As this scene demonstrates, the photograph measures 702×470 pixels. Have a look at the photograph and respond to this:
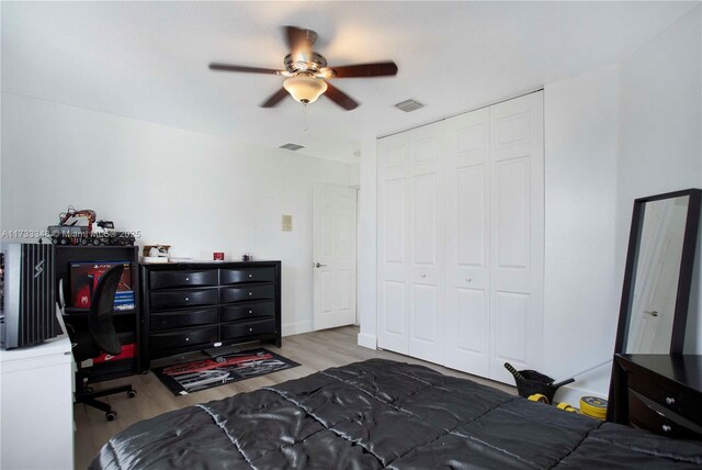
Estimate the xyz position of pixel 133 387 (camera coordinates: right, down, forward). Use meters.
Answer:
(-1.95, 1.36, 3.18)

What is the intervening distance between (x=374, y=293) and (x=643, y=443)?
341 centimetres

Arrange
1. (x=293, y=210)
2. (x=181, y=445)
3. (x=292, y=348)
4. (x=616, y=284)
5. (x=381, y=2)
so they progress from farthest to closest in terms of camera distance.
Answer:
(x=293, y=210)
(x=292, y=348)
(x=616, y=284)
(x=381, y=2)
(x=181, y=445)

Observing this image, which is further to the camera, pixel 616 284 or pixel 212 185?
pixel 212 185

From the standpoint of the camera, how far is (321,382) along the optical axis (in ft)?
5.25

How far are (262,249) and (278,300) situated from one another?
2.61ft

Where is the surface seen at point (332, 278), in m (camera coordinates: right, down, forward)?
(-0.28, 0.67, 5.45)

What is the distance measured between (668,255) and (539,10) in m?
1.66

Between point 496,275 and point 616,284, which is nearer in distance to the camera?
point 616,284

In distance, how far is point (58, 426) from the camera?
1703 mm

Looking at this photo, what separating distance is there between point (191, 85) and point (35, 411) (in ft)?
8.07

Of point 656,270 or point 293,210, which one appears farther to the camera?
point 293,210

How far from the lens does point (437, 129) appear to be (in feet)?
12.4

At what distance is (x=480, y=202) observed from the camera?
3.42 m

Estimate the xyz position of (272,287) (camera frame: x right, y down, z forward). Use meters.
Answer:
(-0.97, 0.64, 4.36)

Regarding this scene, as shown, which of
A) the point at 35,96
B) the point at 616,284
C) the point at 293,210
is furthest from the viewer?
the point at 293,210

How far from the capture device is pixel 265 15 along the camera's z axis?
2082 millimetres

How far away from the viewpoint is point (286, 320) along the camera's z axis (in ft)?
16.3

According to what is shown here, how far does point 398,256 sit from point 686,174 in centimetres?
258

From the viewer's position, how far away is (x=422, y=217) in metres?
3.91

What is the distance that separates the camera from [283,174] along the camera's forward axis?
5.03 m

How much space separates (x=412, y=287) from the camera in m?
4.01

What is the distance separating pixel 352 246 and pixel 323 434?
4.58m
